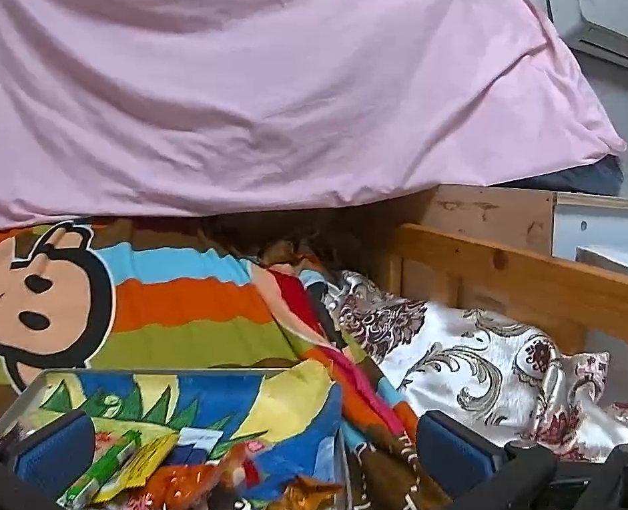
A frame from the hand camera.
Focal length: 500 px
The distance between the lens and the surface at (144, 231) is 0.793 metres.
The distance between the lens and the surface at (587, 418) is 0.301 metres.
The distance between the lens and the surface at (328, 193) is 0.812 metres.
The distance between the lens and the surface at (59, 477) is 0.094 metres.
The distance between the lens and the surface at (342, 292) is 0.790 metres.
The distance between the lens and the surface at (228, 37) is 0.814 metres.
